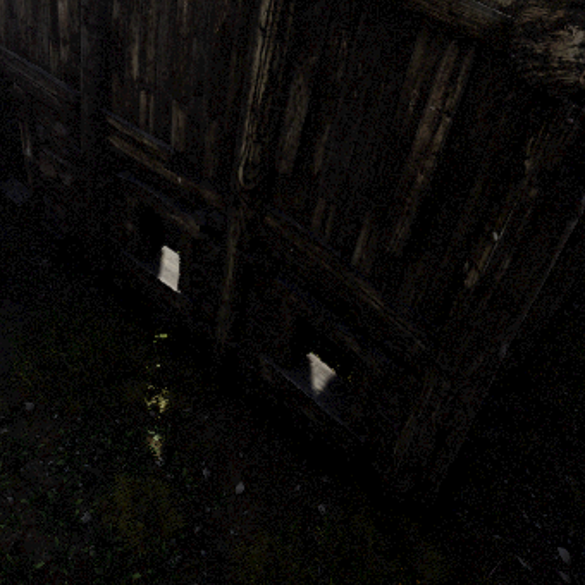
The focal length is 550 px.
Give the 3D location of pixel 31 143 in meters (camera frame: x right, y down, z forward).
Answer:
(-3.81, -2.17, 7.54)

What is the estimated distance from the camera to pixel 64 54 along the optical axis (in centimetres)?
622

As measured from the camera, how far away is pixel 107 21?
549cm

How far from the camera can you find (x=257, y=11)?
14.0 feet

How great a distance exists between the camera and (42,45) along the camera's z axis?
6442 mm

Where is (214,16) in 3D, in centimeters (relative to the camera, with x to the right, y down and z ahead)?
(-71, -246, 467)

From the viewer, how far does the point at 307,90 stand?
4395 mm

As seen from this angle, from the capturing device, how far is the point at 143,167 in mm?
6219

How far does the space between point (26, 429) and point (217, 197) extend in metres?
3.35

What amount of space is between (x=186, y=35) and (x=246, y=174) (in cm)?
143

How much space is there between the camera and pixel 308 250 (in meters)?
5.15

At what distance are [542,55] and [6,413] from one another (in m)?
6.10

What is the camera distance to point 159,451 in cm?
605

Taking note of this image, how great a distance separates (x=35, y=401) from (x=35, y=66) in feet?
13.9

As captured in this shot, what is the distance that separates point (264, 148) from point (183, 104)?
1.15 meters

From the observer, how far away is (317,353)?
751 cm

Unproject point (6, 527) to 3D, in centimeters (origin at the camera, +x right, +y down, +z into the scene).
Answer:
(-276, 223, 518)
